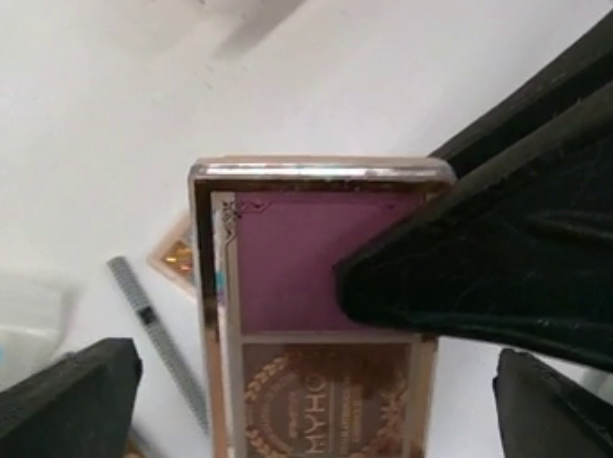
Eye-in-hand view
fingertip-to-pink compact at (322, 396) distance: 0.3 inches
